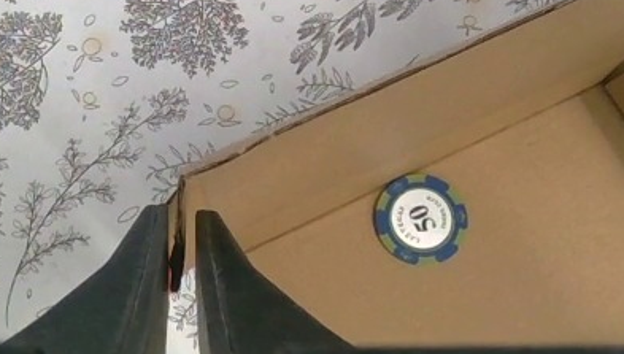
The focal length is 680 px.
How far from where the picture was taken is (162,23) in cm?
31.8

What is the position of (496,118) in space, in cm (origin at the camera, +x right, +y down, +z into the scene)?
(7.4, -2.5, 29.7)

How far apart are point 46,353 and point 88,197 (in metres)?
0.241

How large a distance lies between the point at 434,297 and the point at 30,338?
24.2cm

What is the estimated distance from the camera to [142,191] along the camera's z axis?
0.993ft

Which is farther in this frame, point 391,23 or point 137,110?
point 391,23

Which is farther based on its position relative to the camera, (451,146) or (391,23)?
(391,23)

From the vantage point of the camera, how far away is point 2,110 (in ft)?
0.988

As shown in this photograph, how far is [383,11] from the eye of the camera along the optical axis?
332 millimetres

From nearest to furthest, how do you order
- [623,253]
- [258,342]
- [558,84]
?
[258,342]
[558,84]
[623,253]

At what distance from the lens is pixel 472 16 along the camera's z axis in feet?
1.103

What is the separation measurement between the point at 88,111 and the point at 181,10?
0.219ft

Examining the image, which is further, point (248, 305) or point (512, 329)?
point (512, 329)

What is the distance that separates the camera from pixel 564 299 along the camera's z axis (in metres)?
0.308

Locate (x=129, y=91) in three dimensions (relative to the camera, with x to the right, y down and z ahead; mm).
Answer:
(-86, -40, 310)

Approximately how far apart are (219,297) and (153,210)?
0.049 m

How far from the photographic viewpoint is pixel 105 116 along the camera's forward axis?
307mm

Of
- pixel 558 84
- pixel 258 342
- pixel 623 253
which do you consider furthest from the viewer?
pixel 623 253

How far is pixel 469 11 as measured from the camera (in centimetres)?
33.7

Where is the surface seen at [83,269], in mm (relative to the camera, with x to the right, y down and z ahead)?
(-102, 41, 294)

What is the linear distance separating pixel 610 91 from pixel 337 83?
0.118 meters

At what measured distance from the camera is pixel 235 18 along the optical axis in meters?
0.323

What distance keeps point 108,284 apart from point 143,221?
3.5 cm
